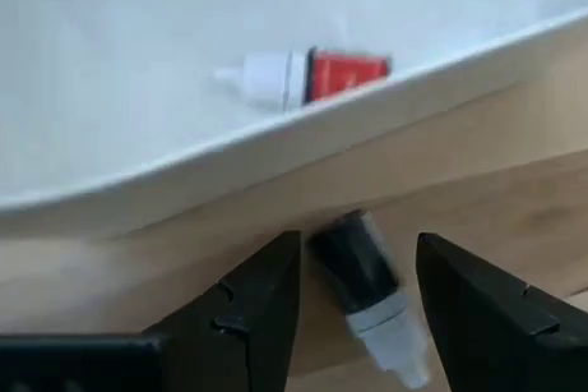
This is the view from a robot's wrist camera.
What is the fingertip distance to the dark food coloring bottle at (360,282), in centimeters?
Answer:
Distance is 0.8 centimeters.
